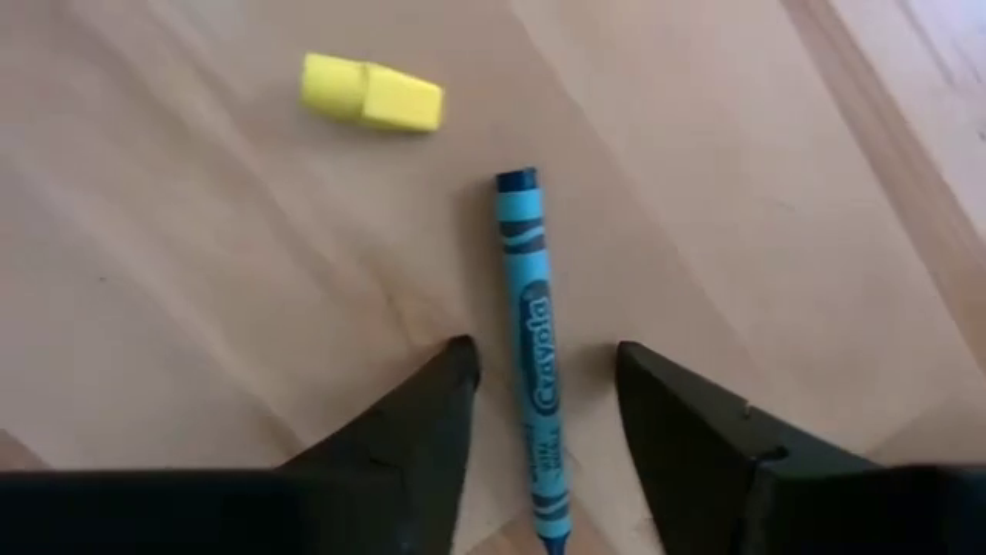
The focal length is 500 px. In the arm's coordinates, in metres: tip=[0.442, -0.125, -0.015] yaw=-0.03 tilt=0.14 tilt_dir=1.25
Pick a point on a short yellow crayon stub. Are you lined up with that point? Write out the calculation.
Short yellow crayon stub: at (373, 93)
Spot straight below the gripper: (550, 362)
Error right in the image ≈ -0.032 m
Error up in the image ≈ 0.053 m
Image right, in the arm's axes = (cos(yaw), sin(yaw)) = (cos(-0.03), sin(-0.03)) = (1.000, -0.030)
Image up, in the arm's axes = (-sin(yaw), cos(yaw)) = (0.030, 1.000)
Move = error right × image right + error up × image up = -0.032 × (1.000, -0.030) + 0.053 × (0.030, 1.000) = (-0.030, 0.054) m
Target = tip + move = (0.442, -0.125) + (-0.030, 0.054) = (0.412, -0.071) m
Distance to move = √((-0.030)² + 0.054²) = 0.062 m
Lined up (within 0.02 m)? 0.062 ≥ 0.02, so no
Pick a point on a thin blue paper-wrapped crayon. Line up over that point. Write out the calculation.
Thin blue paper-wrapped crayon: at (530, 333)
Spot straight below the gripper: (550, 362)
Error right in the image ≈ -0.006 m
Error up in the image ≈ 0.013 m
Image right, in the arm's axes = (cos(yaw), sin(yaw)) = (cos(-0.03), sin(-0.03)) = (1.000, -0.030)
Image up, in the arm's axes = (-sin(yaw), cos(yaw)) = (0.030, 1.000)
Move = error right × image right + error up × image up = -0.006 × (1.000, -0.030) + 0.013 × (0.030, 1.000) = (-0.006, 0.013) m
Target = tip + move = (0.442, -0.125) + (-0.006, 0.013) = (0.436, -0.112) m
Distance to move = √((-0.006)² + 0.013²) = 0.014 m
Lined up before moving (within 0.02 m)? 0.014 < 0.02, so yes
